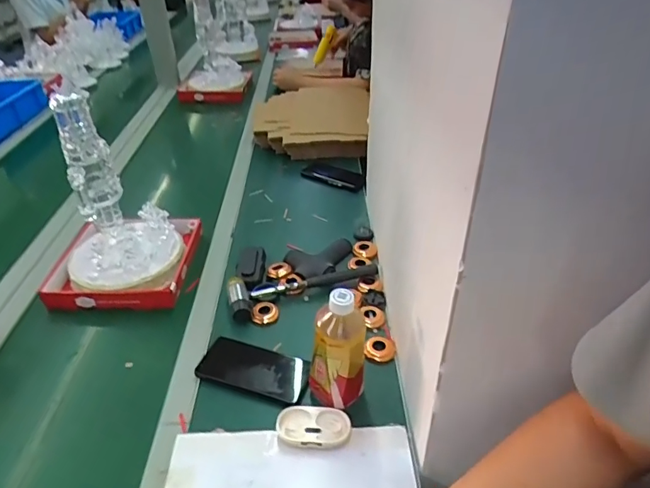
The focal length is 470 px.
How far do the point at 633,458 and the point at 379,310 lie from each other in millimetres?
462

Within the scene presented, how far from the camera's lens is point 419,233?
54.8 cm

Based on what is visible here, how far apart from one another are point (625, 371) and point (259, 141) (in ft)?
3.777

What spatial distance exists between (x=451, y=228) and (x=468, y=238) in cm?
7.0

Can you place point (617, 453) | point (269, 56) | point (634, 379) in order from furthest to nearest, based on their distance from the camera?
1. point (269, 56)
2. point (617, 453)
3. point (634, 379)

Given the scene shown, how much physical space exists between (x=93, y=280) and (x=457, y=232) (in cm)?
66.8

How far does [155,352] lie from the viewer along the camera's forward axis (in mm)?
797

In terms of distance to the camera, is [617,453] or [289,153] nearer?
[617,453]

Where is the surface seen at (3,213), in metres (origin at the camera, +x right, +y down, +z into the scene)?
(-0.961, -0.091, 1.406)

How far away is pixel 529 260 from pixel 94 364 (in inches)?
26.09

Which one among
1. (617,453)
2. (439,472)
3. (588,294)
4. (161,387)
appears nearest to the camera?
(617,453)

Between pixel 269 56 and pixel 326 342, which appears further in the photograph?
pixel 269 56

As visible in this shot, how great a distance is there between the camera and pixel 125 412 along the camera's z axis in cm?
75.0

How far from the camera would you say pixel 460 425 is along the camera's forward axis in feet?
1.702

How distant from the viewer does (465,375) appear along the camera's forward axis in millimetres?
466

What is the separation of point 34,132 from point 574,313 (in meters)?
1.463

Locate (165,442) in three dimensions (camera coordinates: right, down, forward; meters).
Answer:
(-0.210, 0.261, 0.620)

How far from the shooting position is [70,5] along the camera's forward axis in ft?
7.535

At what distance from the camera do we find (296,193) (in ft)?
3.702

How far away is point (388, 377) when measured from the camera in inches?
27.83

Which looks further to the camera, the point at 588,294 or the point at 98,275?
the point at 98,275

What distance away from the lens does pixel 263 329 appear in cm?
78.3

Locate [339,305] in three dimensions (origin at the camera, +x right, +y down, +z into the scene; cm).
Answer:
(1.7, 7.5, 57.2)
